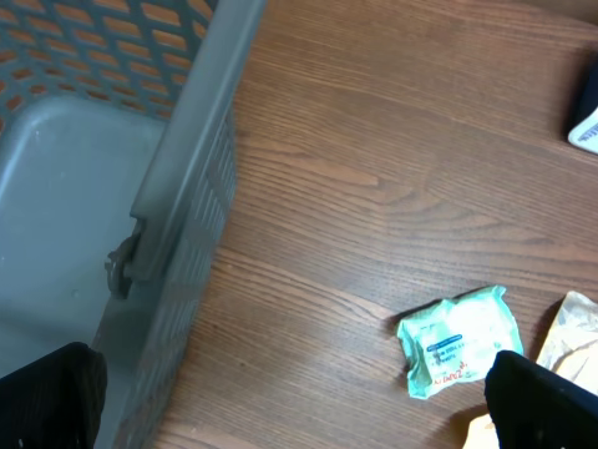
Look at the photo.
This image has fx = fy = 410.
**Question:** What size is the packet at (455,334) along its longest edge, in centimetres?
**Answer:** Probably 10.5 cm.

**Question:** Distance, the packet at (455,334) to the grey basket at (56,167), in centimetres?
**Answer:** About 41.1 cm apart.

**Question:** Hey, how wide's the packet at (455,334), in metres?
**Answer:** Close to 0.075 m.

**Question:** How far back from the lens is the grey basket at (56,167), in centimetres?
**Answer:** Around 39.5 cm.

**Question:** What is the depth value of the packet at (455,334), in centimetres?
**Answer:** I'd estimate 36.6 cm.

